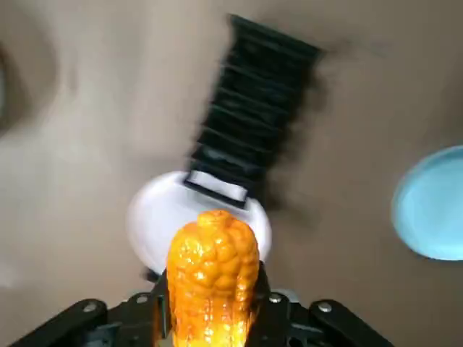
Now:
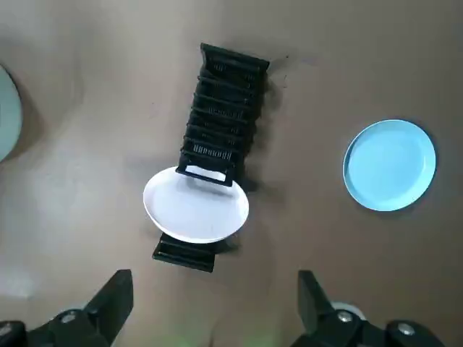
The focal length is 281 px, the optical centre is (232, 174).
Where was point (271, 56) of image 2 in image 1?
[324, 39]
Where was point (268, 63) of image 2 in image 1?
[318, 50]
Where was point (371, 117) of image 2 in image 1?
[449, 137]
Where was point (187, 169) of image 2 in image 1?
[194, 178]
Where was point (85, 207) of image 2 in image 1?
[75, 203]
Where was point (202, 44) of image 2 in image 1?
[232, 16]
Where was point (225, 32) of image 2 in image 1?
out of view
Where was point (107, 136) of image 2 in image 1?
[104, 124]
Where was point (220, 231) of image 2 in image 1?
hidden
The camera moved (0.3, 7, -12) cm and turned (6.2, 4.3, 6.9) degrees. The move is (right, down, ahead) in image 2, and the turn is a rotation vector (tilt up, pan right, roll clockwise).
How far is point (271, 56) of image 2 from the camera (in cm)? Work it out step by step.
Match in image 1: (324, 39)
Lens distortion: small
Corrected for the turn = (324, 39) rotated by (-6.2, -4.3, -6.9) degrees = (284, 69)
Parallax in x = 284 - 271 = 13 px
Pixels from centre = 284 - 232 = 52 px
Depth = (focal length * move right - pixels from centre * move ahead) / parallax = (281 * 0.3 - 52 * (-12)) / 13 = (84.3 - (-624)) / 13 = 708.3 / 13 = 54.5 cm
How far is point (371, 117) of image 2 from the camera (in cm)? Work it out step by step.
Match in image 1: (449, 137)
Lens distortion: small
Corrected for the turn = (449, 137) rotated by (-6.2, -4.3, -6.9) degrees = (411, 146)
Parallax in x = 411 - 371 = 40 px
Pixels from centre = 411 - 232 = 179 px
Depth = (focal length * move right - pixels from centre * move ahead) / parallax = (281 * 0.3 - 179 * (-12)) / 40 = (84.3 - (-2148)) / 40 = 2232.3 / 40 = 55.8 cm
